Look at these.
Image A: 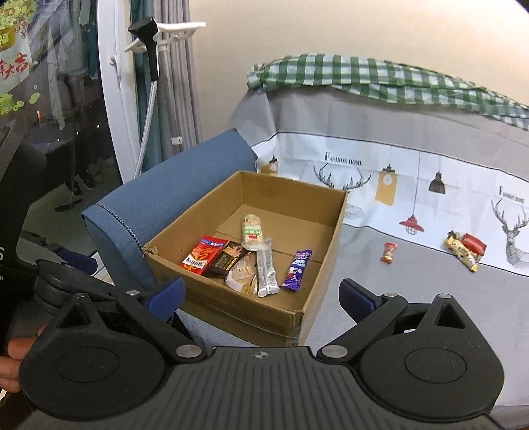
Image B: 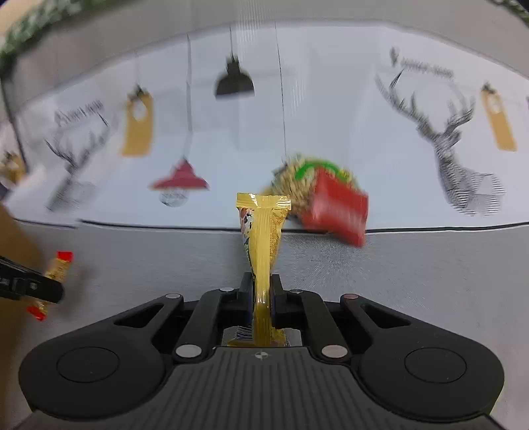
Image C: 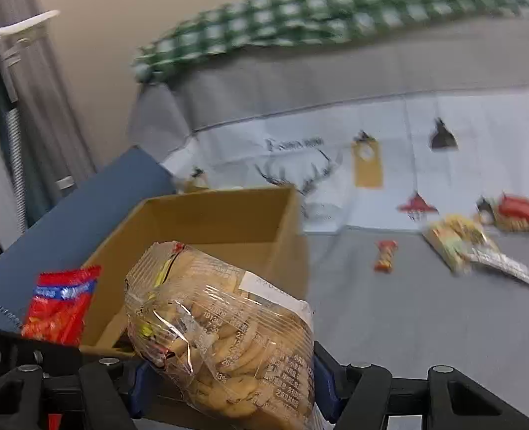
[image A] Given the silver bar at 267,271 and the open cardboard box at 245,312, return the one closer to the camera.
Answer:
open cardboard box
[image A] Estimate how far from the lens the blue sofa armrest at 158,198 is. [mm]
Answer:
482
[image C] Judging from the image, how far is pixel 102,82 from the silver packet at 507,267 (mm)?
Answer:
1197
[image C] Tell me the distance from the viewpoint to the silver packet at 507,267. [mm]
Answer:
460
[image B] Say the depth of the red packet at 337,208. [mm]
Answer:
214
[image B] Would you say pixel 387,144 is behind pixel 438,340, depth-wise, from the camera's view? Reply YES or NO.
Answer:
YES
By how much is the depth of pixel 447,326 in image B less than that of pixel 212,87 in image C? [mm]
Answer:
681
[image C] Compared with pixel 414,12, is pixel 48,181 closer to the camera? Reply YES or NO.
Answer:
NO
